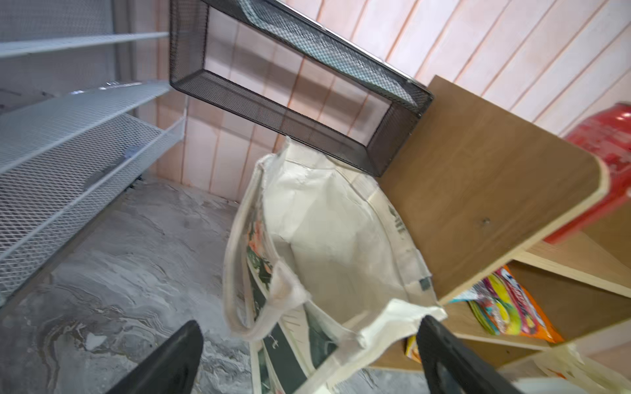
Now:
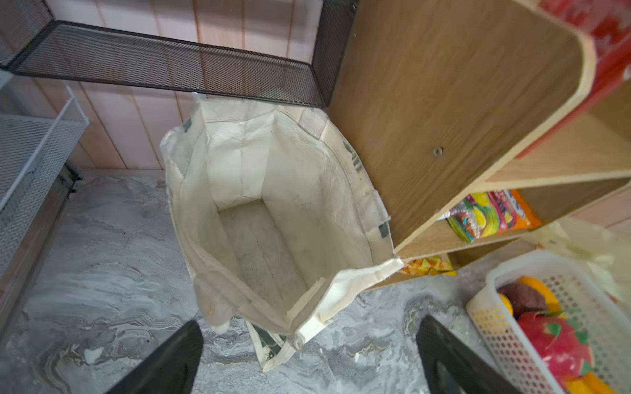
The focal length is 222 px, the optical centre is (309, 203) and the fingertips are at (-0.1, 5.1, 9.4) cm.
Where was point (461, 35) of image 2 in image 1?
[506, 145]
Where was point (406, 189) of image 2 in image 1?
[449, 250]
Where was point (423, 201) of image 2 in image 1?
[467, 261]
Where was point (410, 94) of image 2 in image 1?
[459, 178]
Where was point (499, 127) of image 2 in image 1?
[539, 207]
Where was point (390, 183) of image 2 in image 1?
[433, 245]
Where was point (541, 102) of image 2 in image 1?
[572, 193]
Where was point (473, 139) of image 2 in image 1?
[517, 213]
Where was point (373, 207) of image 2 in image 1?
[414, 262]
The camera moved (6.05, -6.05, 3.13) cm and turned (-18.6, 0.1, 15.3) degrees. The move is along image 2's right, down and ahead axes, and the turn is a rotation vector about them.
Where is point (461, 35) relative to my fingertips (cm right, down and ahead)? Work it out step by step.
Same point in image 1: (506, 145)
Lens distortion: small
Corrected for the turn = (506, 145) rotated by (18.6, -0.1, -15.3) degrees = (508, -7)
Shift in x = 508 - 461 = 47 px
Pixels from centre = 508 - 309 = 199 px
Depth = (focal length * move right - pixels from centre * move ahead) / shift = (222 * 6.05 - 199 * 3.13) / 47 = (1343.1 - 622.87) / 47 = 720.23 / 47 = 15.3 cm
Right of the camera ≈ 10.6 cm
Down from the camera ≈ -10.9 cm
Offset = (right, down, depth) - fingertips = (10.6, -10.9, 15.3) - (-0.1, 5.1, 9.4) = (10.7, -16.0, 5.9) cm
Would closing now pinch that exact spot? no
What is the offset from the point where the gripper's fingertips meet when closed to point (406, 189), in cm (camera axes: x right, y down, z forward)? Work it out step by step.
Same point in image 1: (449, 250)
Lens distortion: small, but non-square pixels can throw off triangulation
Depth ≈ 21.0 cm
Right of the camera = (x - centre x) * depth / focal length = (406 - 309) * 21.0 / 222 = 9.2 cm
Down from the camera = (y - centre y) * depth / focal length = (189 - 203) * 21.0 / 222 = -1.3 cm
Offset = (right, down, depth) - fingertips = (9.2, -1.3, 21.0) - (-0.1, 5.1, 9.4) = (9.3, -6.4, 11.6) cm
Would closing now pinch that exact spot? no
